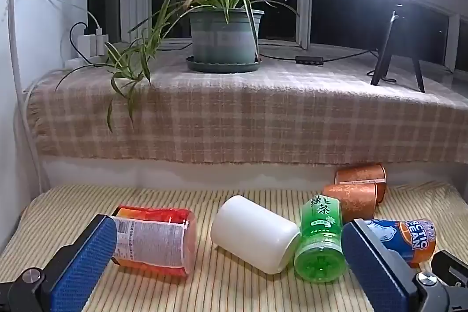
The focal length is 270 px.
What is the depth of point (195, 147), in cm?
44.0
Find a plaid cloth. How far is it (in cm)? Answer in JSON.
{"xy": [287, 113], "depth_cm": 41.5}
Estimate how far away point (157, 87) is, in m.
0.407
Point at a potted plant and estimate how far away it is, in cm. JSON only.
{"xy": [224, 19], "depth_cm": 44.7}
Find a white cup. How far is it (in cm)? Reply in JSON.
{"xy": [263, 238], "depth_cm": 29.8}
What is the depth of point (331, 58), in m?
1.027
